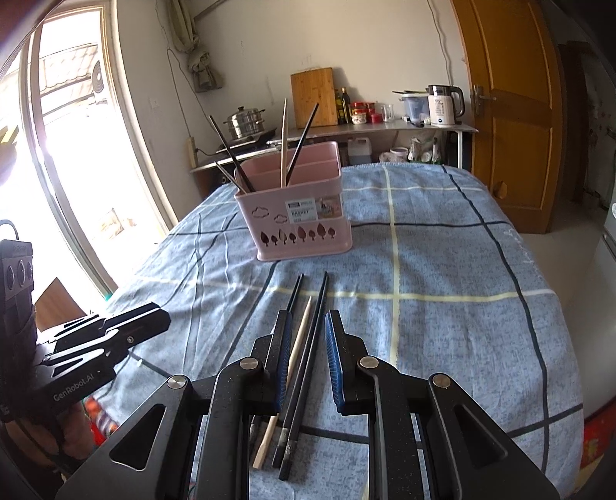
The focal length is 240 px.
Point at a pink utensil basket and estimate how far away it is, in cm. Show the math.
Pixel: (300, 219)
Endpoints: (241, 211), (341, 196)
Apparent size = √((341 - 241)² + (211 - 196)²) = 101 px
Physical size ≈ 13.7 cm
Depth = focal length × physical size / apparent size = 240 × 13.7 / 101 = 32.6 cm
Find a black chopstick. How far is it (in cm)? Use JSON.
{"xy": [296, 155], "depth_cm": 27.3}
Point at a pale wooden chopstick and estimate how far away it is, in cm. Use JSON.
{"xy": [261, 452], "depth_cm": 14.5}
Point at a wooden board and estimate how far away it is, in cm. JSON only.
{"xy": [313, 85], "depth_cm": 131.5}
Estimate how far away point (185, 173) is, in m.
1.437
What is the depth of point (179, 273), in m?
0.387
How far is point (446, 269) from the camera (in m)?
0.255
